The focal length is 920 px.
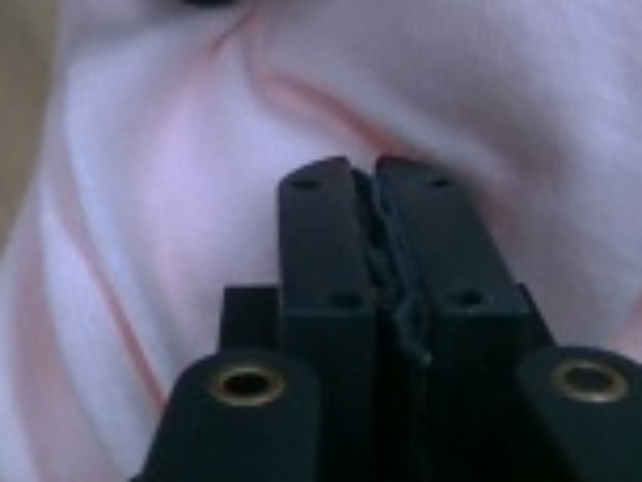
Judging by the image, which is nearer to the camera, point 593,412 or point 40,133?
point 593,412

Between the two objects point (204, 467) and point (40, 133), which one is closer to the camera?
point (204, 467)

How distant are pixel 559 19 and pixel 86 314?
5.7 centimetres

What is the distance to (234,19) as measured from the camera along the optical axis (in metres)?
0.100

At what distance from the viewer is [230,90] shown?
10.1cm

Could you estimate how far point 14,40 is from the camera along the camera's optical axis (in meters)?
0.136

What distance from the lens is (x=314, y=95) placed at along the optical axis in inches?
3.87

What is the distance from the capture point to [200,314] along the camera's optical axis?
9.9cm

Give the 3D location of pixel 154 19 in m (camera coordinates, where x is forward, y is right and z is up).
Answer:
(0.101, -0.019, 0.025)

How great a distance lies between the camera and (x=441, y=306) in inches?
2.59

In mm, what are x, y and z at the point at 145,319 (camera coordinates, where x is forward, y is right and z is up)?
(99, -19, -8)

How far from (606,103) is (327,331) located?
0.036 meters

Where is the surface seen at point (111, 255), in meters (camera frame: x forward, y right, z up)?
(0.100, -0.023, -0.001)

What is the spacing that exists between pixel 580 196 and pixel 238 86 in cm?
3.9

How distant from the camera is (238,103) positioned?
0.101m

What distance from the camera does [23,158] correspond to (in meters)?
0.129

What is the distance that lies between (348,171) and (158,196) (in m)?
0.024

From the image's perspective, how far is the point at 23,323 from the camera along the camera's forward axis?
0.105 m

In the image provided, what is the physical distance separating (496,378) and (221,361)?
1.9 cm
